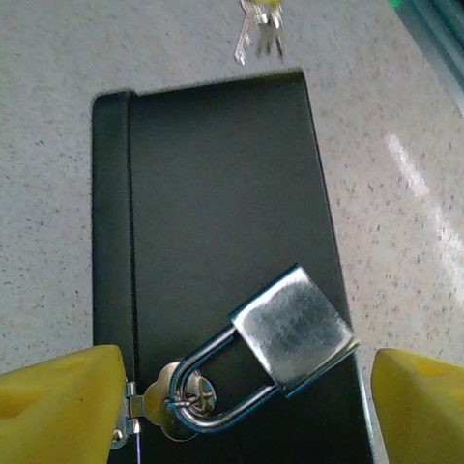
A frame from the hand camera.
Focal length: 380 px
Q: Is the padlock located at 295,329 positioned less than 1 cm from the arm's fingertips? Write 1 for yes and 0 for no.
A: 0
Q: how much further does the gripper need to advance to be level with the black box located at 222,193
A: 59 mm
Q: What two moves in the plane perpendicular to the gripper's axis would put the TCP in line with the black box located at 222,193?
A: 9 mm to the left, 23 mm up
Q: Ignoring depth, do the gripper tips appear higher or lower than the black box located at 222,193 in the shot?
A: lower
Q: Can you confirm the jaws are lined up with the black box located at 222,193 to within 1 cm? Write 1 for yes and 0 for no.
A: 0
